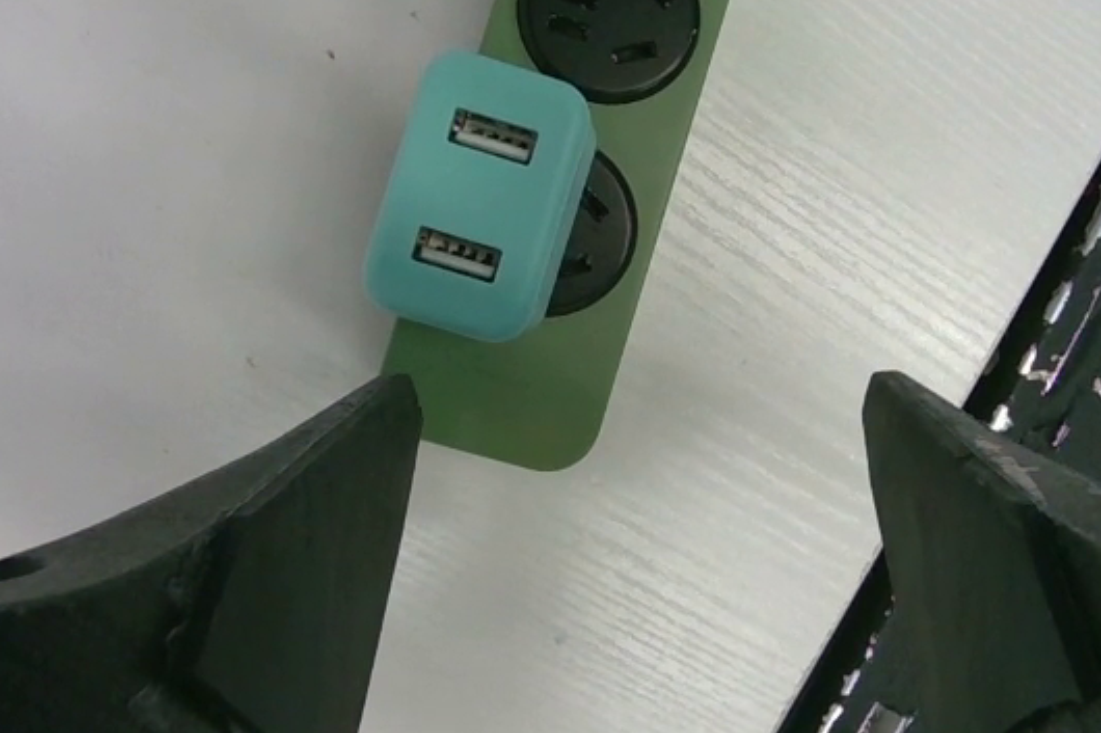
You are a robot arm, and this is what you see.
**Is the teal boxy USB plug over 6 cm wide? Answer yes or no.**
no

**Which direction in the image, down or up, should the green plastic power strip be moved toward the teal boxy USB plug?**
up

